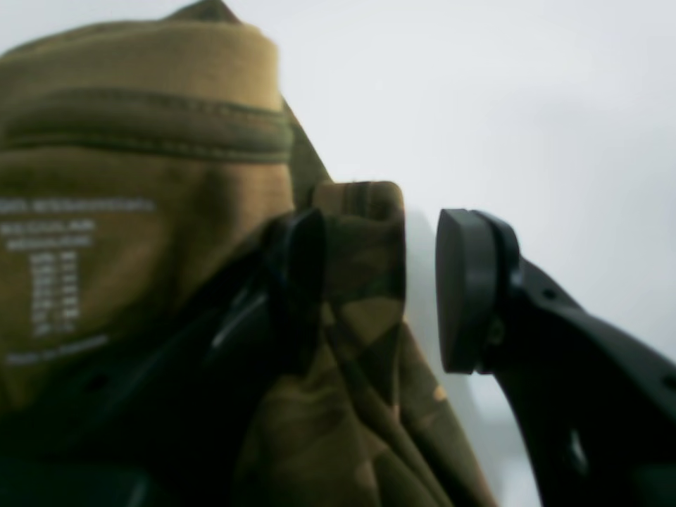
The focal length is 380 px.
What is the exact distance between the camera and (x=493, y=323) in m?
0.083

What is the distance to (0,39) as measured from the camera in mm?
149

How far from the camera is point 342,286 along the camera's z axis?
11.4 cm

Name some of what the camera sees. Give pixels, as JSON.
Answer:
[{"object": "shirt", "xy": [355, 393]}]

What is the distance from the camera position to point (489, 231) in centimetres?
8.4
